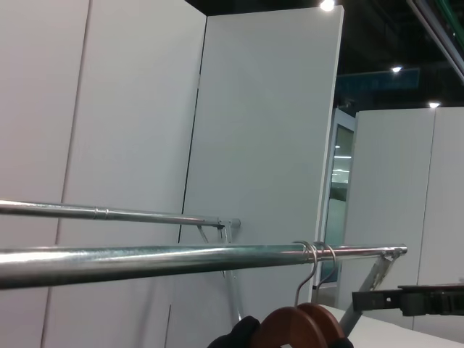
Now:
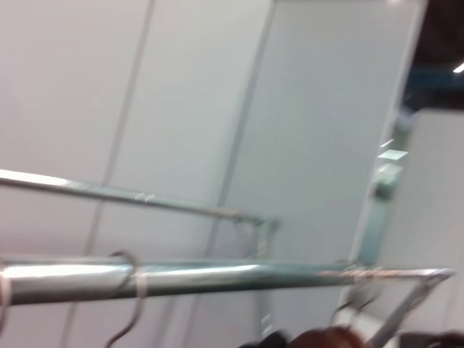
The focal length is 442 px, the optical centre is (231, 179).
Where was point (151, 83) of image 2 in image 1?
[98, 99]
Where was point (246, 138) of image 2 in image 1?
[199, 145]
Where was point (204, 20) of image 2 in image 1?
[145, 33]
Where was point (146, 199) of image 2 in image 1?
[106, 213]
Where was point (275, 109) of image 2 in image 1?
[225, 115]
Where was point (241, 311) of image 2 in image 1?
[213, 316]
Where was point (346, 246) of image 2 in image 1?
[306, 238]
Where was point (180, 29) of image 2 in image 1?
[121, 43]
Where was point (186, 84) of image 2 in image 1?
[134, 97]
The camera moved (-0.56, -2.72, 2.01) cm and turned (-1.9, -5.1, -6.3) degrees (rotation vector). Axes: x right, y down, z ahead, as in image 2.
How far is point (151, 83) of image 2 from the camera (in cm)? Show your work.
In image 1: (98, 99)
Lens distortion: small
With the camera's turn undone = (98, 99) rotated by (1.9, 5.1, 6.3) degrees = (149, 74)
Parallax in y = 74 − 83 = -9 px, too small to triangulate
Estimated depth ≈ 103.7 cm
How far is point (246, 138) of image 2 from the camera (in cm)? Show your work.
In image 1: (199, 145)
Lens distortion: small
With the camera's turn undone = (199, 145) rotated by (1.9, 5.1, 6.3) degrees = (243, 129)
Parallax in y = 129 − 138 = -9 px, too small to triangulate
Estimated depth ≈ 132.1 cm
